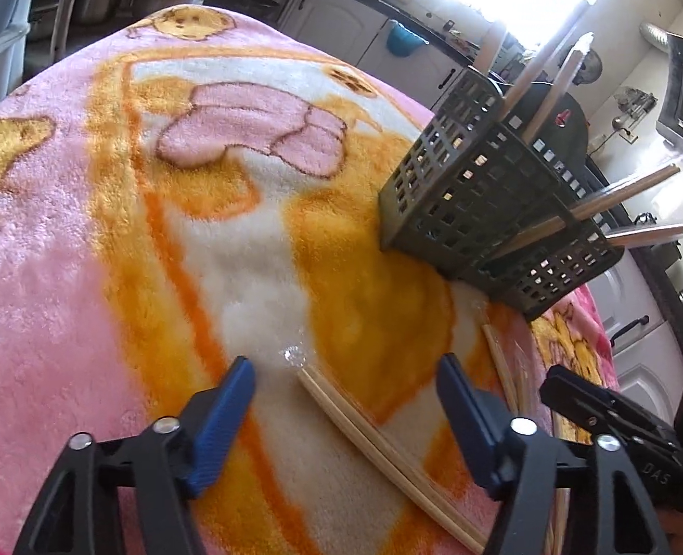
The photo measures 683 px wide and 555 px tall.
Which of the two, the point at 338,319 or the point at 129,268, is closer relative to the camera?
the point at 129,268

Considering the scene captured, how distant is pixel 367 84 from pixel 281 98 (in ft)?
0.820

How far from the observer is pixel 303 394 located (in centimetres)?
12.2

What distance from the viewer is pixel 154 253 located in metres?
0.122

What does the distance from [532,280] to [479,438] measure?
0.639 ft

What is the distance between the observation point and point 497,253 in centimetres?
21.4

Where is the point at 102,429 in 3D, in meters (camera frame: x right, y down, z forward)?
(-0.079, 0.049, 0.075)

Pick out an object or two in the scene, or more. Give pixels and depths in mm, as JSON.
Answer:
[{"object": "dark green slotted utensil caddy", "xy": [471, 198], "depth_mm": 173}]

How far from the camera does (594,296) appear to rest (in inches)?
25.34

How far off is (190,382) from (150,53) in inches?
12.29

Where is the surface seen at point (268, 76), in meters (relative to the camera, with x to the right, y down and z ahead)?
(-0.077, -0.214, 0.287)

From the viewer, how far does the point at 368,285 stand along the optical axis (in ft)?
0.579

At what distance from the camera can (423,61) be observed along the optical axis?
1182 millimetres

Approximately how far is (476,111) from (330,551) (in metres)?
0.217

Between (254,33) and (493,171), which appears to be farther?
(254,33)

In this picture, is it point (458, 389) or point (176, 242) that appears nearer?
point (458, 389)

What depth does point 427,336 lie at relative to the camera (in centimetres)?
17.7

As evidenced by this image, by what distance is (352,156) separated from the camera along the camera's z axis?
25.8 cm
